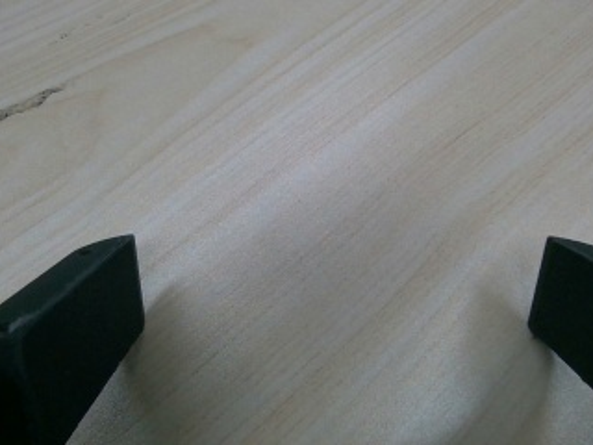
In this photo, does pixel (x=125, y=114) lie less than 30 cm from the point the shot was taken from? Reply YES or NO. YES
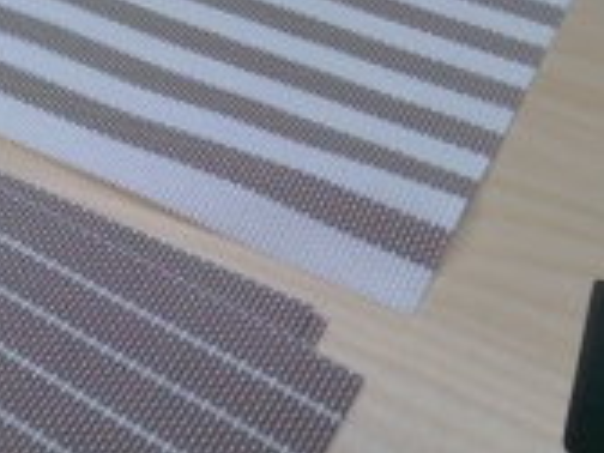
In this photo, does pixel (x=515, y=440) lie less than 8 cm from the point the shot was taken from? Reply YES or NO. NO
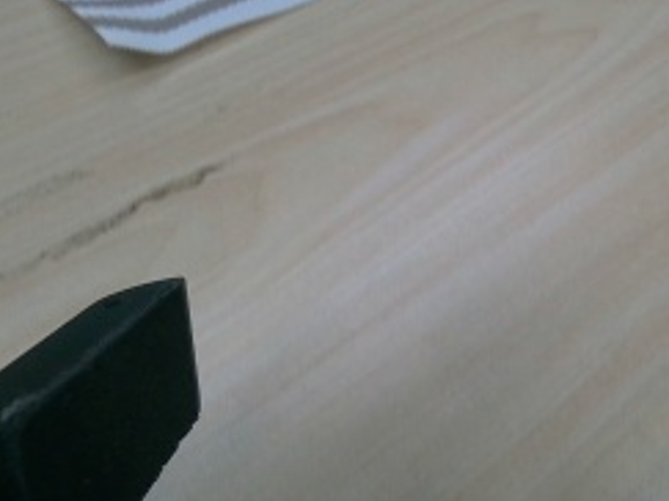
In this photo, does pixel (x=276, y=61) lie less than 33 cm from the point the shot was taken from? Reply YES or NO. YES
